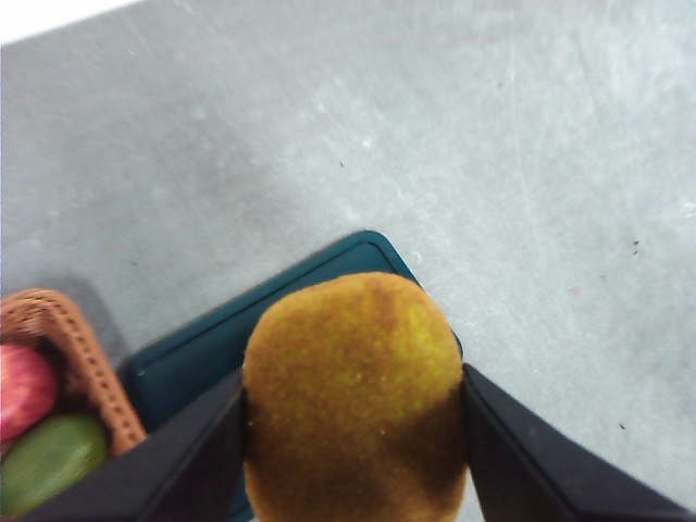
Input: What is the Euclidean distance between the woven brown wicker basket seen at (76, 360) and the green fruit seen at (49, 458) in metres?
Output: approx. 0.070 m
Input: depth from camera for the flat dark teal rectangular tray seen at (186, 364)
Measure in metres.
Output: approx. 0.424 m
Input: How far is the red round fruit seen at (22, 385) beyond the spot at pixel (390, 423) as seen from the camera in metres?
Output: approx. 0.232 m
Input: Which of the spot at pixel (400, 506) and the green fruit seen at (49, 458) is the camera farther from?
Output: the green fruit seen at (49, 458)
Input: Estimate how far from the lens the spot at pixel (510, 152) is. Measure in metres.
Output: approx. 0.559 m
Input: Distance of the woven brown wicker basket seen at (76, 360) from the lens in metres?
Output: approx. 0.372 m
